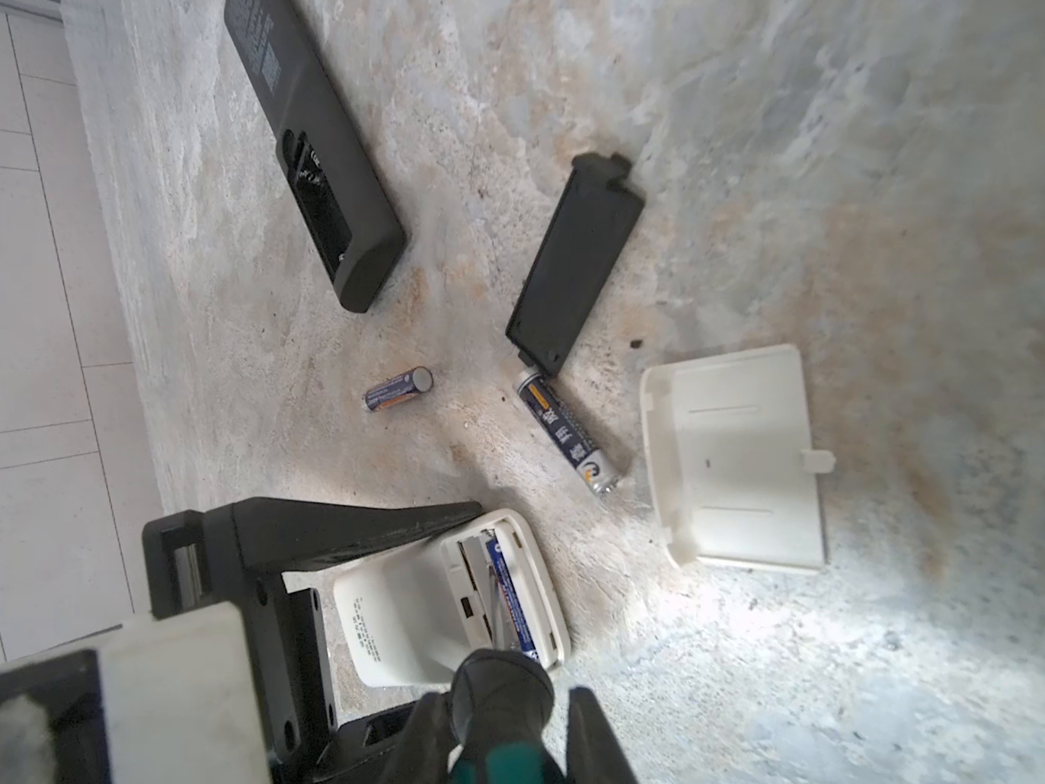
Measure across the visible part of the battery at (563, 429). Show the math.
Actual span ~ 4.3 cm
Opposite edges: (521, 374), (610, 489)
Apparent span = sqrt((610 - 521)**2 + (489 - 374)**2) = 145 px
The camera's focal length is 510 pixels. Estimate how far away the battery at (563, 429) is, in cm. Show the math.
Distance = focal length * actual span / apparent span = 510 * 4.3 / 145 = 15.1 cm
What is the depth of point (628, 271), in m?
0.137
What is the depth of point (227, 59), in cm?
28.7
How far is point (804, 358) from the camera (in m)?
0.111
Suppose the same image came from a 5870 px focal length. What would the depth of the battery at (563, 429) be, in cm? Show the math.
Distance = focal length * actual span / apparent span = 5870 * 4.3 / 145 = 174.1 cm
